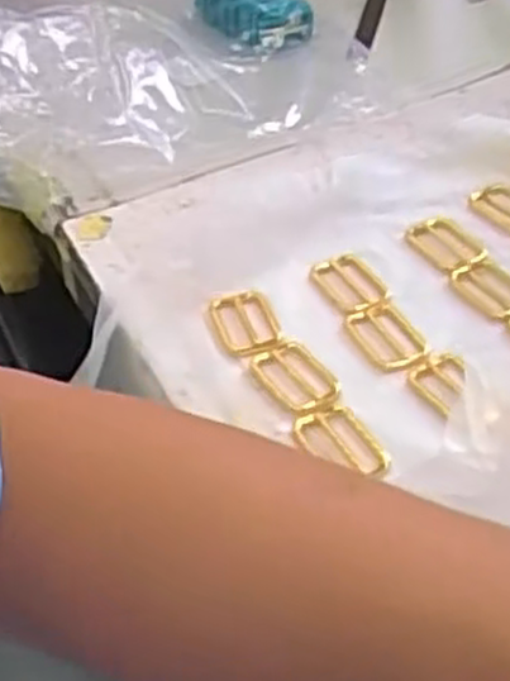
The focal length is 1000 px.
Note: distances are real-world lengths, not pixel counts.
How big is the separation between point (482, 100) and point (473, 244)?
180 mm

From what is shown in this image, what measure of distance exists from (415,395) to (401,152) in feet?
0.674

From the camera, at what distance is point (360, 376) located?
495 mm

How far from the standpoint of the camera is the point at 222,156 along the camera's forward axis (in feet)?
2.104

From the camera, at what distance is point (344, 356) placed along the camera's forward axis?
0.504 metres

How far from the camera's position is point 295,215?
564mm

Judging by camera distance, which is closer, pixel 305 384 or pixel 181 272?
pixel 305 384

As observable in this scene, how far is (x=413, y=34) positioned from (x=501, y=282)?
11.63 inches

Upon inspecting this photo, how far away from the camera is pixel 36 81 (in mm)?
616

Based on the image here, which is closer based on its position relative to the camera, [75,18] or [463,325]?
[463,325]

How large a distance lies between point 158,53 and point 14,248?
498 millimetres

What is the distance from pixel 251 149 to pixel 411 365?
0.216 metres

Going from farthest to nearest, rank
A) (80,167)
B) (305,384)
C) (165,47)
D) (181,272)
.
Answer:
(165,47) → (80,167) → (181,272) → (305,384)

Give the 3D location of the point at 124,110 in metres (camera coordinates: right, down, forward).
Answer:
(-0.084, -0.148, 0.641)

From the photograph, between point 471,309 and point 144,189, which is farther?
point 144,189

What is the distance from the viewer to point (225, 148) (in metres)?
0.642

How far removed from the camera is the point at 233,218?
1.906 ft

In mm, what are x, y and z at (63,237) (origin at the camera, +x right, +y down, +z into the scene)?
(-115, -63, 603)

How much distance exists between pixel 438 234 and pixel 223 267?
12.4cm

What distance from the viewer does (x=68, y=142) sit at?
602 millimetres

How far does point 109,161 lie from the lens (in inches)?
24.41

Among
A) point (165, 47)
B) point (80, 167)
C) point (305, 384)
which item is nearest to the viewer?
point (305, 384)

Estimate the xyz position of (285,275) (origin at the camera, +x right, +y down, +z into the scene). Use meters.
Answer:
(0.016, -0.036, 0.542)
